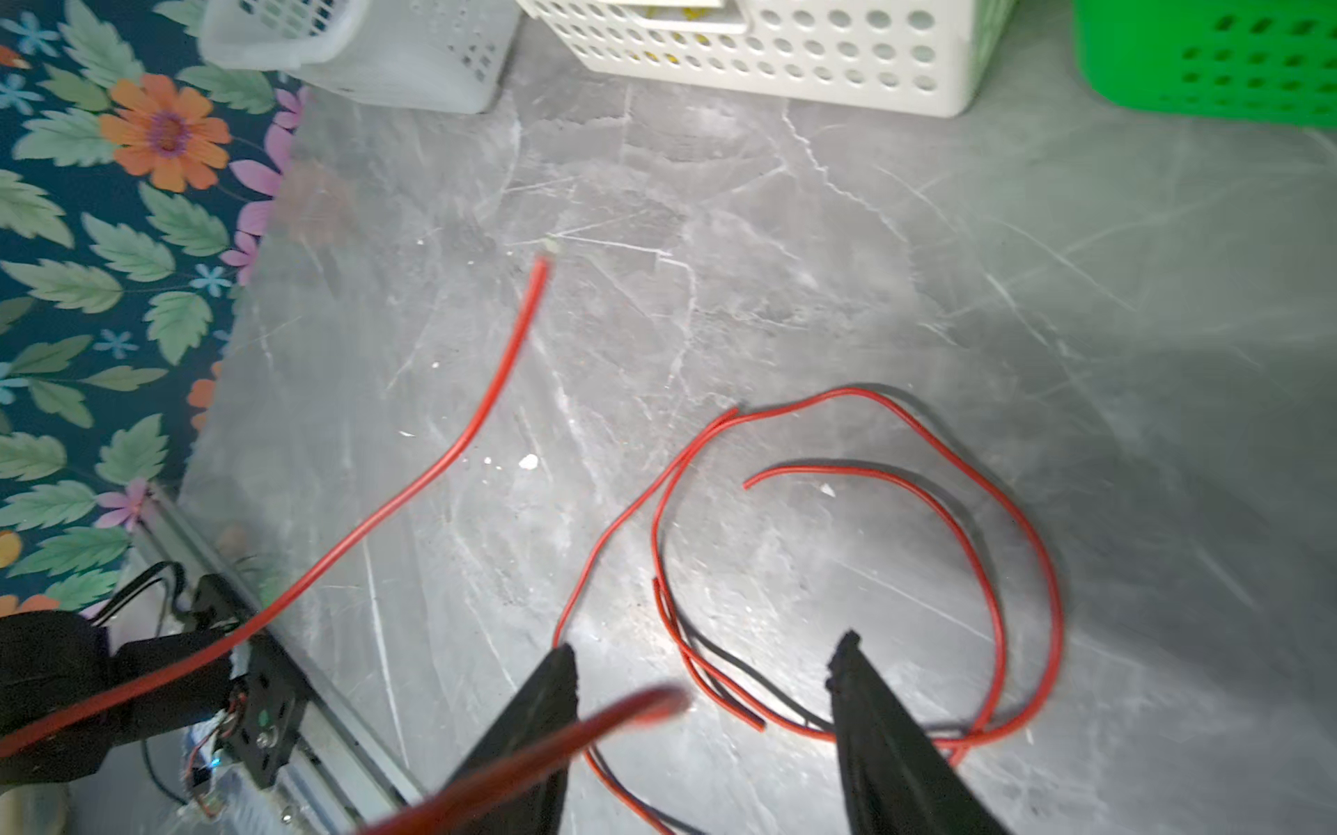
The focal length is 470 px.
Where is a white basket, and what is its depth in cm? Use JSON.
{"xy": [420, 53], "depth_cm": 28.7}
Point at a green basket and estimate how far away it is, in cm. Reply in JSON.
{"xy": [1241, 59], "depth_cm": 13.0}
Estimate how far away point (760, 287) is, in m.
0.232
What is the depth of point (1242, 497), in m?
0.144
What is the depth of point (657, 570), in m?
0.229
